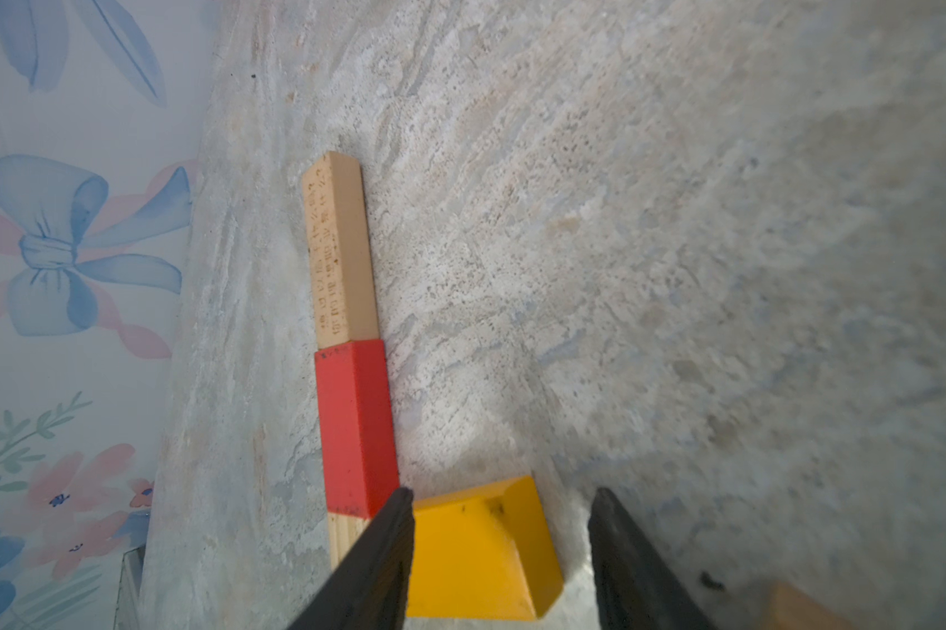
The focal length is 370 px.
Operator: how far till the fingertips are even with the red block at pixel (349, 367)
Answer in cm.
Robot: About 5.4 cm.
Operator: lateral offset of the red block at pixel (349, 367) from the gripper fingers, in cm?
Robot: Left: 6.1 cm.
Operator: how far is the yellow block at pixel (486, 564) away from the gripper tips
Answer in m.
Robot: About 0.019 m.
